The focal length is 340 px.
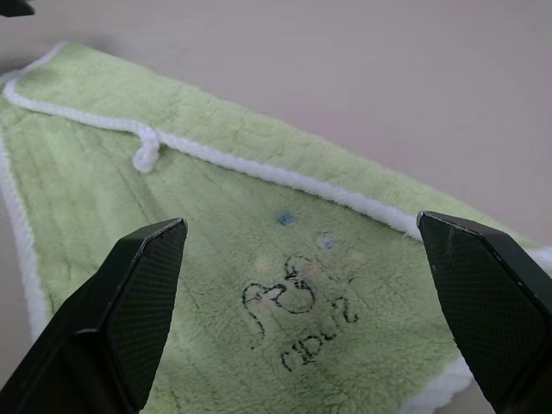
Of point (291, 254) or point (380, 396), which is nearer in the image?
point (380, 396)

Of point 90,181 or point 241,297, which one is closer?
point 241,297

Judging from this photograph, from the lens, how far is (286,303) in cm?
15.5

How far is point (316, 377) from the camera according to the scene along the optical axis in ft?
0.431

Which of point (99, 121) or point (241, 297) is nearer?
point (241, 297)

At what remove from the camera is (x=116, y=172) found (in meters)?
0.229

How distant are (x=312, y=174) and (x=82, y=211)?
14.4 cm

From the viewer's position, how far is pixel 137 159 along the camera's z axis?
228 mm

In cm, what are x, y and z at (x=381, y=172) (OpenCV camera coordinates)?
(6.4, -2.0, 19.8)

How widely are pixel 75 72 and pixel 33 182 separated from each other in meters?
0.142

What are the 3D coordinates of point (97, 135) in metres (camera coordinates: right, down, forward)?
(-0.135, -0.055, 0.262)

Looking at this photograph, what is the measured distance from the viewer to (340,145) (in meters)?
0.222

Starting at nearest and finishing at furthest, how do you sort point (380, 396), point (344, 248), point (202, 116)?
1. point (380, 396)
2. point (344, 248)
3. point (202, 116)

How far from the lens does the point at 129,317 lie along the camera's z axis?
6.4cm

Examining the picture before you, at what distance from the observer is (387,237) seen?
170 mm

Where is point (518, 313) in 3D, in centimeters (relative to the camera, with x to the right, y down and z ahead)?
(4.6, 2.0, 6.2)

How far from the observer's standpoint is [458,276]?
0.081 m

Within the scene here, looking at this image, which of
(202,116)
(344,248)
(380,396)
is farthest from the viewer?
(202,116)

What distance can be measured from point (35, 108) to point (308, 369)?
306 mm

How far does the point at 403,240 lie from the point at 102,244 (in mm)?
161

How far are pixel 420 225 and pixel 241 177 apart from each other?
0.431 ft

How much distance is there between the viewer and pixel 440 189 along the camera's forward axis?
18.5cm
